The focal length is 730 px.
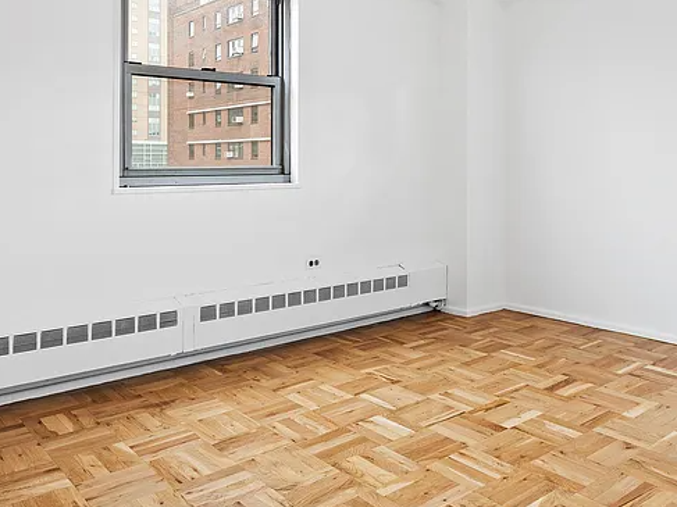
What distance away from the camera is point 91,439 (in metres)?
3.21

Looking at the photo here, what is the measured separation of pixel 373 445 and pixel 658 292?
2.32m

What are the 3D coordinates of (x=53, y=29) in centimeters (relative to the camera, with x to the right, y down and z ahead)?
(-135, -109, 357)

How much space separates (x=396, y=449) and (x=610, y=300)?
2.34 meters

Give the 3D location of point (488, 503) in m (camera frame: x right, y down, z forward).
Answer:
(0.51, 0.80, 2.49)

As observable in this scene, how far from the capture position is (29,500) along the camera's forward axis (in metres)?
2.70

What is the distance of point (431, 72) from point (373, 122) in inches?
27.3

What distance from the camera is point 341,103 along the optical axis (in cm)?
471

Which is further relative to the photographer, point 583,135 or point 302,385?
point 583,135

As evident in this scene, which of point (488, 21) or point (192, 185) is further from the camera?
point (488, 21)

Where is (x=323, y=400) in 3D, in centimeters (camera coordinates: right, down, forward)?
(-5, 66, 355)

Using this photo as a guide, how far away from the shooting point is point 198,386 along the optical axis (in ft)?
12.6

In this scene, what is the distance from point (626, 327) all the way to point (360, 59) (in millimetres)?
2453

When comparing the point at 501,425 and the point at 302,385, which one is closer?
the point at 501,425

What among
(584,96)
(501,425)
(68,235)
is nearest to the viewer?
(501,425)

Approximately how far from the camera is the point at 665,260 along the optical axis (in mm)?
4292

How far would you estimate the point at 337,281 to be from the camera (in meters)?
4.69

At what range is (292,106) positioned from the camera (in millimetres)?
4516

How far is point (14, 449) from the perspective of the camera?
3143 millimetres

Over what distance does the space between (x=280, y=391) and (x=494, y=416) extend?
107 centimetres

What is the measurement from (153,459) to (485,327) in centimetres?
252

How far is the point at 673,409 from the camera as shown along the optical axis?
10.6 ft

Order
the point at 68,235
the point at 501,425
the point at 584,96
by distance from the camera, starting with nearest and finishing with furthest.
the point at 501,425, the point at 68,235, the point at 584,96
